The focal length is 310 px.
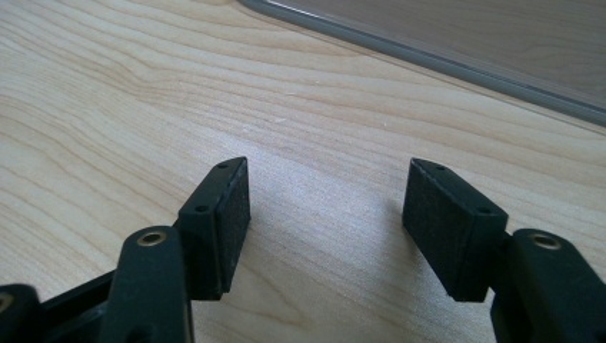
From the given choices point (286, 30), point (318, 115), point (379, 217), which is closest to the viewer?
point (379, 217)

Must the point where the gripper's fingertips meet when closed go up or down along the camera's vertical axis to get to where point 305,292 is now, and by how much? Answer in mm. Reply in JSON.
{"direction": "down", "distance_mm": 30}

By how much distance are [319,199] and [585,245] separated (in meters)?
0.089

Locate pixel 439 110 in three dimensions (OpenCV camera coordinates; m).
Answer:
(0.058, -0.025, 0.130)

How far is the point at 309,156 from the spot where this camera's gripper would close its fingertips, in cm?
1.5

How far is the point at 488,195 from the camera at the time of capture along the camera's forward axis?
11.2 centimetres

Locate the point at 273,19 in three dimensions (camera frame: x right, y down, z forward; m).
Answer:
(-0.015, -0.079, 0.160)

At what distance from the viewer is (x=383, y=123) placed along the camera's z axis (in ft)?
0.416

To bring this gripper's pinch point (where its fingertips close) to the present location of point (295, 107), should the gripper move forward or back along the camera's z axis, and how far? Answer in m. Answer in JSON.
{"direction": "forward", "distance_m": 0.019}

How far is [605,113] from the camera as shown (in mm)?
128

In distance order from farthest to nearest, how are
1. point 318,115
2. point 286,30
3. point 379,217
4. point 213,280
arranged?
1. point 286,30
2. point 318,115
3. point 379,217
4. point 213,280

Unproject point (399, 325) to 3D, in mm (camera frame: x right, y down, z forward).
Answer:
(28, 45, 90)

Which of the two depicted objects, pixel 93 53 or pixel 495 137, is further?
pixel 93 53

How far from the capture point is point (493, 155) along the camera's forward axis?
0.392 ft

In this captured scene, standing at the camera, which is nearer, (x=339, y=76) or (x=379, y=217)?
(x=379, y=217)

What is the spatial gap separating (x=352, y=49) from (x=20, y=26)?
0.167 metres

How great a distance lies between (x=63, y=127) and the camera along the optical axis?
12.5 cm

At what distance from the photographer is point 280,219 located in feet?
0.349

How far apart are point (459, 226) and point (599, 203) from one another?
0.083 metres

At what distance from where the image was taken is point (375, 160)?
11.8cm

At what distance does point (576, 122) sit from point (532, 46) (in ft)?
0.149

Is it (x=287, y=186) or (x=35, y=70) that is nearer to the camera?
(x=287, y=186)

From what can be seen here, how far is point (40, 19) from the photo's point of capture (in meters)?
0.160

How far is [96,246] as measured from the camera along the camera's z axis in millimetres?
101

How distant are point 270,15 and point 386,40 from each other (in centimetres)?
6.1

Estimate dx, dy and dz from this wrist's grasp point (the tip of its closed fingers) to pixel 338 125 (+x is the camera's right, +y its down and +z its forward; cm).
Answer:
(0.6, -2.5, 1.4)

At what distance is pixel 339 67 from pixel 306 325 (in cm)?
10.8
